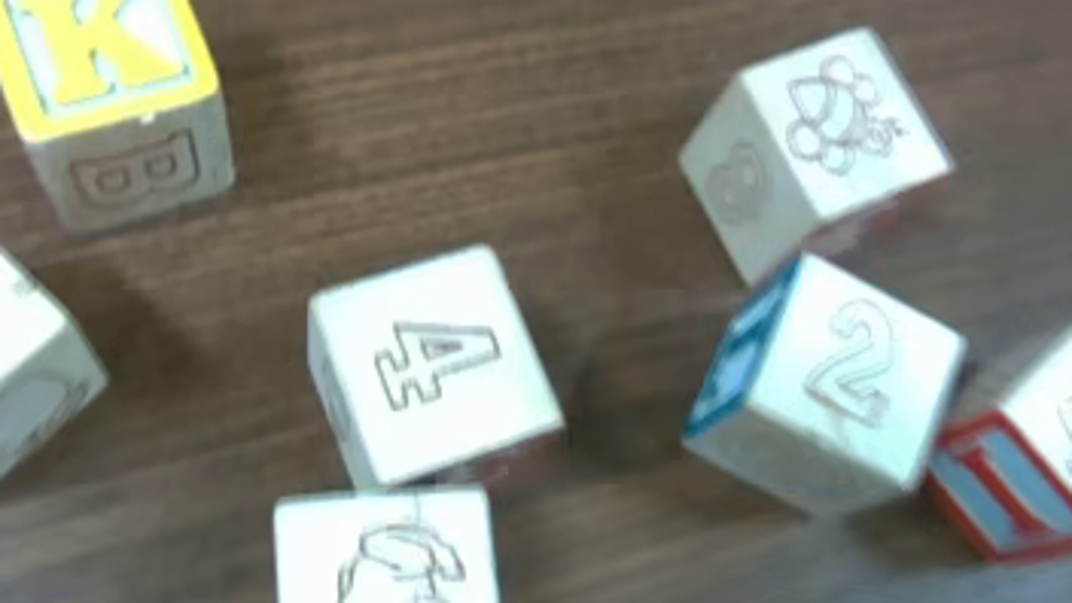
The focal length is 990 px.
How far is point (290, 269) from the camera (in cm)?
17.5
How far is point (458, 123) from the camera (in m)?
0.19
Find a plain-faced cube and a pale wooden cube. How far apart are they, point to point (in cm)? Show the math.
Plain-faced cube: at (823, 400), depth ≈ 15.6 cm
Pale wooden cube: at (817, 144), depth ≈ 16.7 cm
Difference across the image ≈ 4.4 cm
Depth difference = 16.7 − 15.6 = 1.1 cm
Straight-line distance = √(difference across the image² + depth difference²) = √(4.4² + 1.1²) = 4.5 cm
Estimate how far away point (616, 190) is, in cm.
19.2
